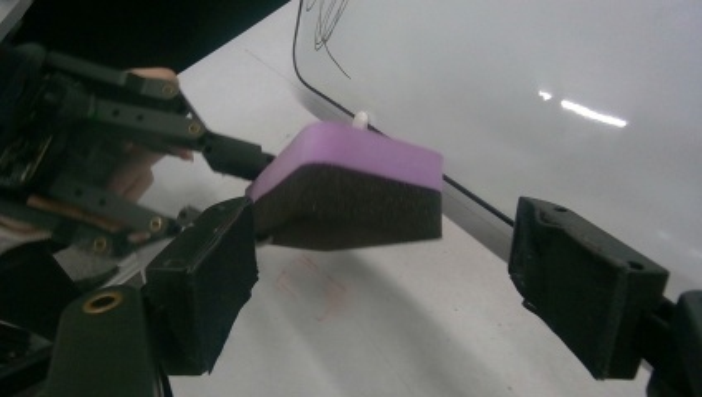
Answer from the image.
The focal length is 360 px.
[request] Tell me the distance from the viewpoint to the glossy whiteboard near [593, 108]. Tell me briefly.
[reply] Looks like 5.4 inches.
